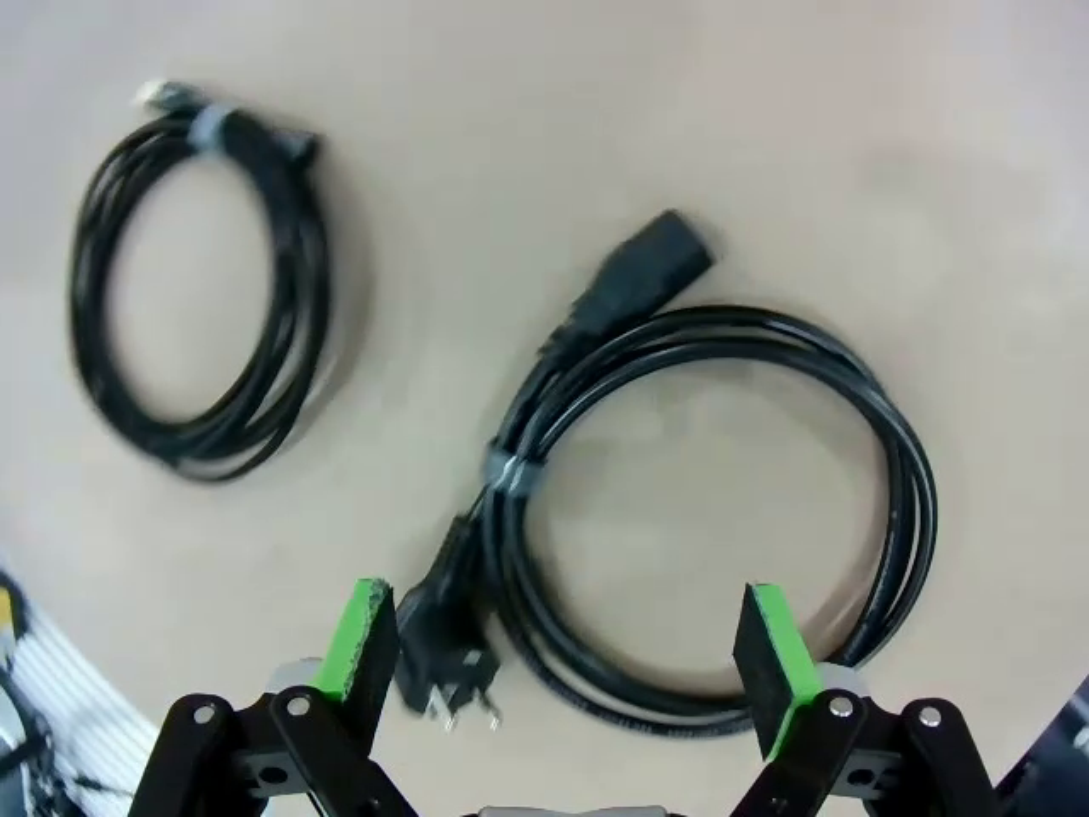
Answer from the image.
camera-to-plug @ 652,268 distance (inches):
7.1
width (the plug @ 652,268) (inches):
0.9
the plug @ 652,268 real-world length (inches):
1.9
